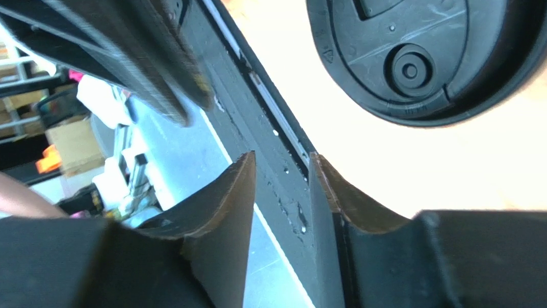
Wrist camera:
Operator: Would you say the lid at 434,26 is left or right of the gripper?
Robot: Right.
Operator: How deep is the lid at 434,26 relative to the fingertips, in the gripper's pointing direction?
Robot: Approx. 5 mm.
